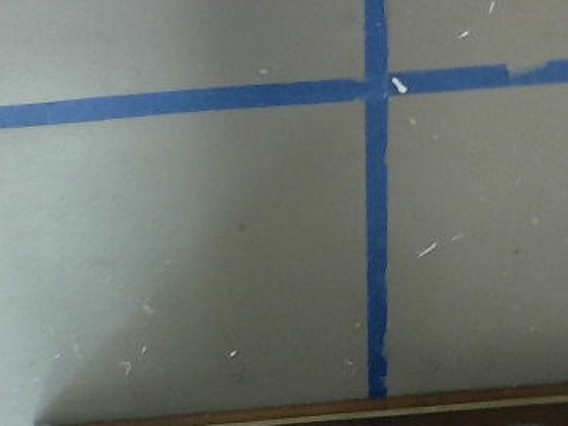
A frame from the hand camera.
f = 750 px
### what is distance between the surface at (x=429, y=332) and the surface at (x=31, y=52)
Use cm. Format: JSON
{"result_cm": 22.7}

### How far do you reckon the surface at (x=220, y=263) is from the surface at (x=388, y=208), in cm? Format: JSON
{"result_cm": 8.2}

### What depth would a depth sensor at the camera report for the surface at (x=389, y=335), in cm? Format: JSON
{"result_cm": 37.2}

